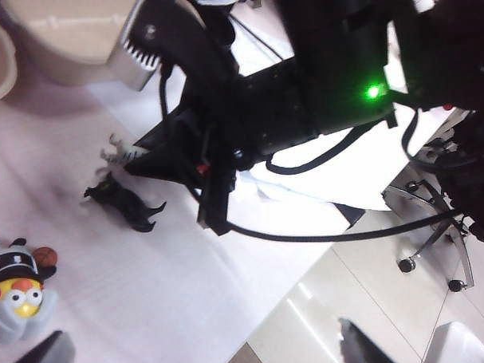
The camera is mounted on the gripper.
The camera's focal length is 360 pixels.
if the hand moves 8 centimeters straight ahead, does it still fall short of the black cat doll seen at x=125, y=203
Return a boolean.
True
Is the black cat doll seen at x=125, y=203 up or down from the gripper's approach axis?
Move the gripper down.
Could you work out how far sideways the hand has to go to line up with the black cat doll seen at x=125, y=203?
Estimate: 7.6 centimeters to the left.
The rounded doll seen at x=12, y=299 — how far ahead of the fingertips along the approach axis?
Close to 7.1 centimeters.
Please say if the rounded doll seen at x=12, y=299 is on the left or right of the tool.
Left!
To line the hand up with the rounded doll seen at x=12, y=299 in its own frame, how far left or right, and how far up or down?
Move the gripper 10.8 centimeters to the left and 6.0 centimeters down.
